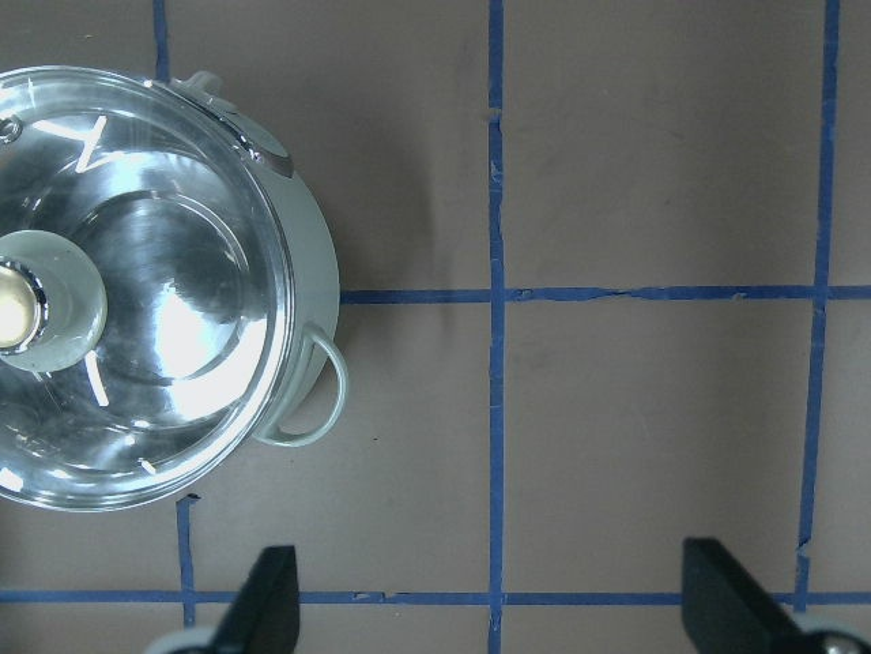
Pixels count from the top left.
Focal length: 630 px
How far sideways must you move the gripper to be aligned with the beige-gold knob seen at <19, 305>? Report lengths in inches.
About 7.9 in left.
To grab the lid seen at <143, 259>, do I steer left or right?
Hmm, left.
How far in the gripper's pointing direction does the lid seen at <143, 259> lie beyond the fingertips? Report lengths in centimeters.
The lid seen at <143, 259> is 27.0 cm ahead.
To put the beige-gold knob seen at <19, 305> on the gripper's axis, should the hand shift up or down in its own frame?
It's up.
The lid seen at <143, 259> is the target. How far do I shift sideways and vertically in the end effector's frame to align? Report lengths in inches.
The gripper should go 8.3 in left and 3.1 in up.
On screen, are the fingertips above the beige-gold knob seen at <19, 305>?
No.
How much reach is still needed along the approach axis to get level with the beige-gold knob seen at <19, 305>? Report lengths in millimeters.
Estimated 127 mm.
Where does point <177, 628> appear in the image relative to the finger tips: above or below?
Point <177, 628> appears below the finger tips in the image.
